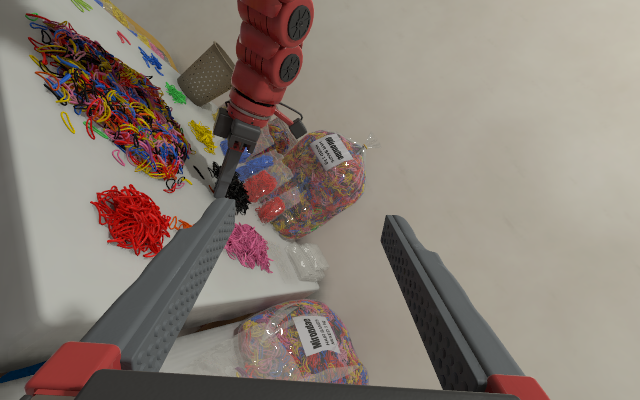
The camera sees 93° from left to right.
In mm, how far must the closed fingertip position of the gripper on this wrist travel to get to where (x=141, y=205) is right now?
230

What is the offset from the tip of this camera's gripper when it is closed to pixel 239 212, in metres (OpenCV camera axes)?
(-0.149, 0.013, 0.418)

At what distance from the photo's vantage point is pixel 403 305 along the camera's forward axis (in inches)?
27.97

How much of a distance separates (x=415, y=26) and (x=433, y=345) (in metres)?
0.972

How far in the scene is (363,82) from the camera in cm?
87.6

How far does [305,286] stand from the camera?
26.55 inches

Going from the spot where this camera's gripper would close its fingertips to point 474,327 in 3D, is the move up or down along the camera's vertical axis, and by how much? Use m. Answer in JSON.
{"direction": "down", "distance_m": 0.026}

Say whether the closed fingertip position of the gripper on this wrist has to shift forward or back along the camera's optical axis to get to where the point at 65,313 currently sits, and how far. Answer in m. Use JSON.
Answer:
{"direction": "forward", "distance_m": 0.041}

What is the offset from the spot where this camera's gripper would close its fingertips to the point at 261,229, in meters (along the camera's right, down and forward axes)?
(-0.117, 0.050, 0.470)

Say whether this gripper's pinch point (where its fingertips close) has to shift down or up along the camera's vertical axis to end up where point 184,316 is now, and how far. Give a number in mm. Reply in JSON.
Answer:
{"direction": "down", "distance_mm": 27}

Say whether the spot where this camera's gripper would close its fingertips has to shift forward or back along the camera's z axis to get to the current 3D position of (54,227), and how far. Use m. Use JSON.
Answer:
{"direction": "forward", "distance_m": 0.070}

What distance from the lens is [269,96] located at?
1.424 ft

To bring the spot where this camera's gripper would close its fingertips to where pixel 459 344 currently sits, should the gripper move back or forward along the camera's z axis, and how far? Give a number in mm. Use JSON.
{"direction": "back", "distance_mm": 83}

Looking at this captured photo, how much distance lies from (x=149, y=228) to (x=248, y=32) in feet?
0.887

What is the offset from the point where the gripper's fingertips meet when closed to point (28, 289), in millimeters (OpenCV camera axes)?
(-191, 49, 38)

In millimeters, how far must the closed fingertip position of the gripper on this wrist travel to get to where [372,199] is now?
638

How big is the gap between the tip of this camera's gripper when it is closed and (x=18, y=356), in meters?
0.228

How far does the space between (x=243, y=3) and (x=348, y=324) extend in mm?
670

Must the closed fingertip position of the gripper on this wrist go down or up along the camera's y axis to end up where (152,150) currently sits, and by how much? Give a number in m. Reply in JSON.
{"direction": "up", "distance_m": 0.077}

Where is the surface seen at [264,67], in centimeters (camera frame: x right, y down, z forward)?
(-7.4, -17.6, 40.5)
